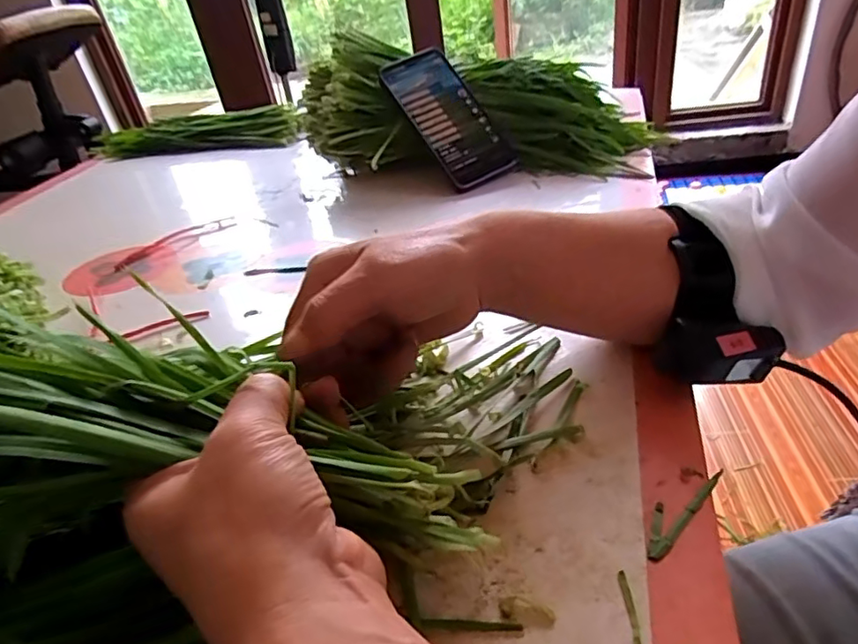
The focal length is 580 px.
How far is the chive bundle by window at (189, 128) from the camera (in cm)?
83.2
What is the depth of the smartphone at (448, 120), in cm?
61.2
